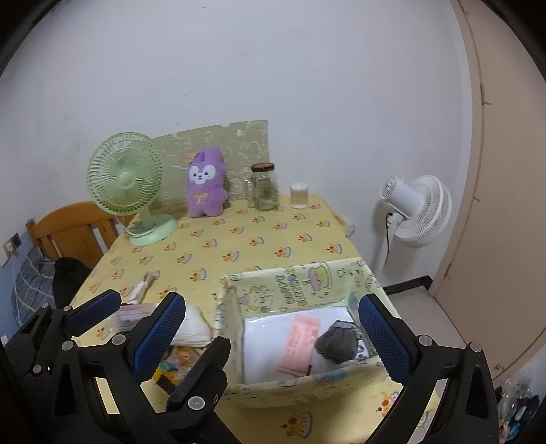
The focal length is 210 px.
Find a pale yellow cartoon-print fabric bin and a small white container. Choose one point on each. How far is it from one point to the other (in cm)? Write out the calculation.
Pale yellow cartoon-print fabric bin: at (300, 287), depth ~ 28.2 cm
Small white container: at (299, 195), depth ~ 63.6 cm
Difference across the image ~ 20.0 cm
Depth difference = 63.6 - 28.2 = 35.4 cm
Straight-line distance = sqrt(difference across the image**2 + depth difference**2) = sqrt(20.0**2 + 35.4**2) = 40.7 cm
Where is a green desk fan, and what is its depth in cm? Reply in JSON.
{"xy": [131, 191], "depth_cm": 43.0}
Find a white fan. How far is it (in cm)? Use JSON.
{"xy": [418, 212], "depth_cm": 61.1}
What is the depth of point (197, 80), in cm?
52.0
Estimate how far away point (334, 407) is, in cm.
18.2
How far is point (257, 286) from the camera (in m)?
0.273
